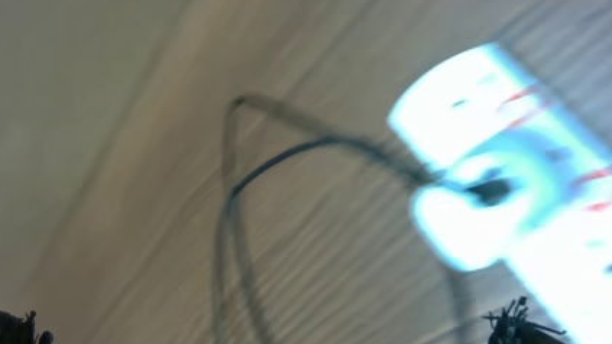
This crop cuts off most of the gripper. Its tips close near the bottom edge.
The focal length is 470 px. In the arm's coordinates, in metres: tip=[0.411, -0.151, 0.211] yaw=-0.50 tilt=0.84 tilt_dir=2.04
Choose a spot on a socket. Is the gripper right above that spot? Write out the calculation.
Socket: pixel (586, 229)
Where the gripper would land: (507, 247)
Error right in the picture ≈ 0.027 m
Error up in the picture ≈ 0.009 m
Picture right, in the arm's axes = (cos(yaw), sin(yaw)) = (cos(-0.50), sin(-0.50)) = (0.878, -0.479)
Picture up, in the arm's axes = (-sin(yaw), cos(yaw)) = (0.479, 0.878)
Move = error right * picture right + error up * picture up = 0.027 * (0.878, -0.479) + 0.009 * (0.479, 0.878) = (0.028, -0.005) m
Target = tip + move = (0.411, -0.151) + (0.028, -0.005) = (0.439, -0.156) m
Length of the move = sqrt(0.028^2 + (-0.005)^2) = 0.028 m
Lined up (within 0.02 m)? 0.028 >= 0.02, so no
